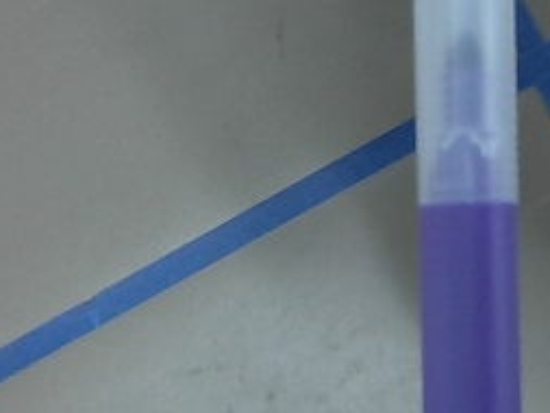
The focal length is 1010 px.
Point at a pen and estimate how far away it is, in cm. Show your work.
Position in the image: (466, 46)
Edge pixels: (423, 364), (519, 362)
Apparent span = sqrt((519 - 423)^2 + (364 - 362)^2) = 96 px
True span: about 1.5 cm
Distance from the camera = focal length * true span / apparent span = 1010 * 1.5 / 96 = 15.8 cm
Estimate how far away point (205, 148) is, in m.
0.343
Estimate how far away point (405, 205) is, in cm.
34.5
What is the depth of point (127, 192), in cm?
34.4
